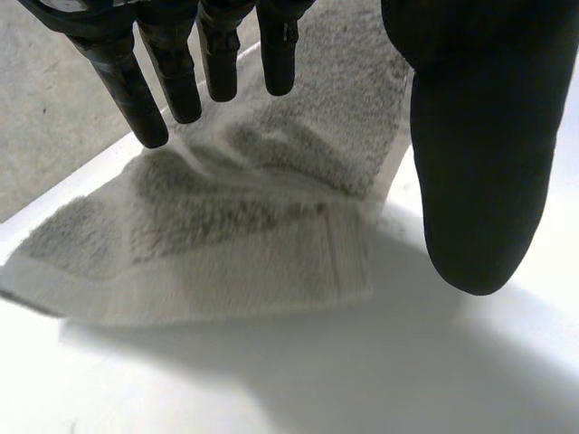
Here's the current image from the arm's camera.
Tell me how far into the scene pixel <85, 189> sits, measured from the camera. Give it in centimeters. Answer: 54.8 cm
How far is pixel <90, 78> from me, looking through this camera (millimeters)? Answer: 585 mm
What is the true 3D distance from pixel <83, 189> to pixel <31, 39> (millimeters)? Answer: 237 mm
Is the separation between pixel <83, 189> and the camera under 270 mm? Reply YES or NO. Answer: NO
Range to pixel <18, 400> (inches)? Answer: 12.3 in
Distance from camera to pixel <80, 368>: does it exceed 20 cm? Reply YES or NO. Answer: YES
